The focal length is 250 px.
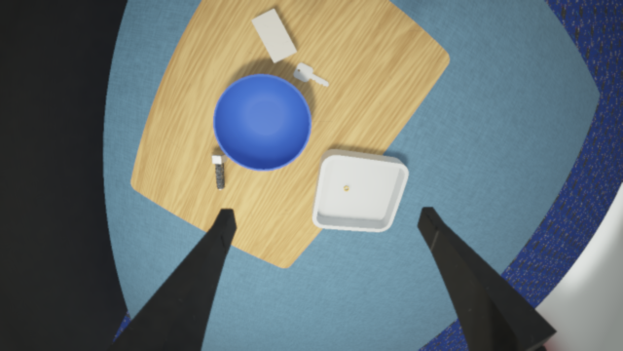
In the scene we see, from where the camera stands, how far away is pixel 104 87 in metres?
0.494

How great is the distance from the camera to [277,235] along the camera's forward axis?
476 millimetres

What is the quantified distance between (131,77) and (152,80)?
0.048m

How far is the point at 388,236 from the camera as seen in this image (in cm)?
49.1

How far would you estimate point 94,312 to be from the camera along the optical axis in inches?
24.61

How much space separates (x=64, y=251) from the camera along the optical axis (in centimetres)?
44.9

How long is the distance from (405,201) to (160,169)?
47.7 centimetres

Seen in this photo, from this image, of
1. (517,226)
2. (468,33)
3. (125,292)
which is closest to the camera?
(468,33)

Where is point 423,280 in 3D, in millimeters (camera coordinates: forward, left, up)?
(568, -301, -280)

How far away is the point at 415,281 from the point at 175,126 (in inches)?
25.70

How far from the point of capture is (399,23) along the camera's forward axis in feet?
1.036

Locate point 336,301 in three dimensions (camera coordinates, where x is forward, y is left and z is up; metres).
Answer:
(0.582, -0.065, -0.330)

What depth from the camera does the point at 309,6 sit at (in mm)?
304

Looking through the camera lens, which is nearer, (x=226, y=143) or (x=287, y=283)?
(x=226, y=143)

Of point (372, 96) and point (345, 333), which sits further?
point (345, 333)

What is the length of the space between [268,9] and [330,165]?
10.68 inches

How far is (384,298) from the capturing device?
59.1 centimetres
